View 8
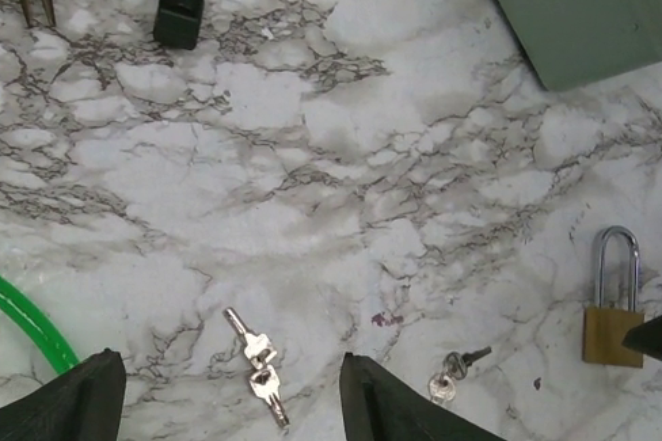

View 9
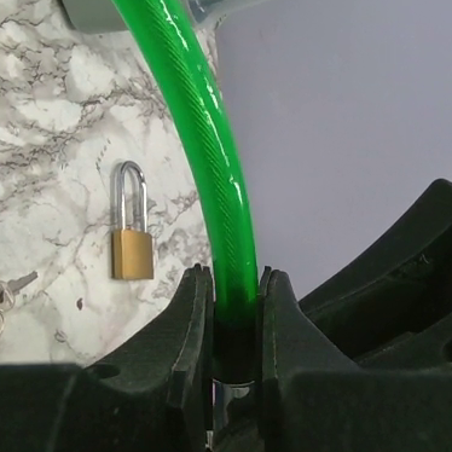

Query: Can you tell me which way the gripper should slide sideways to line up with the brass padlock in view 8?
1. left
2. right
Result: 2. right
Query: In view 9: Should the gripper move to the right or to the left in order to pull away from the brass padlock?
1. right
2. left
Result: 1. right
